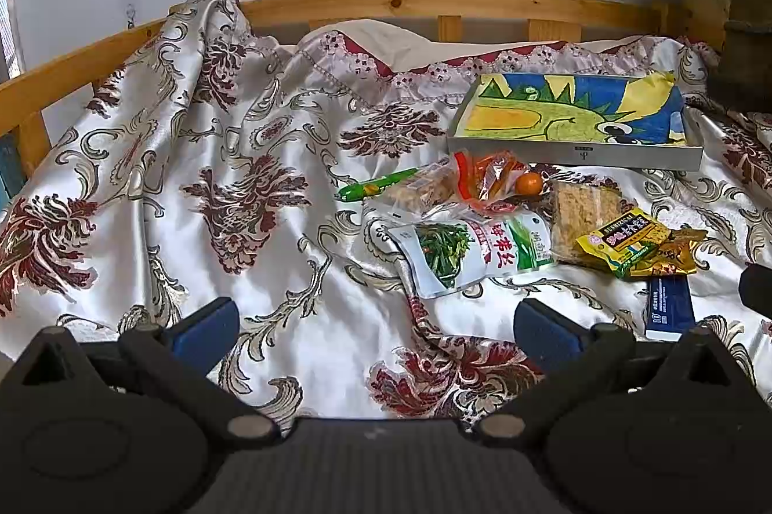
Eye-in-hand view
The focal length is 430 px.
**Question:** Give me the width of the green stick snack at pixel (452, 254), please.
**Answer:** Approx. 5.8 cm.

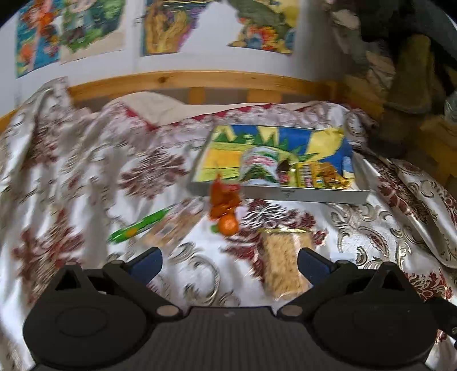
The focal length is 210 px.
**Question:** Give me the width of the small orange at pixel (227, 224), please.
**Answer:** Approx. 3.2 cm.

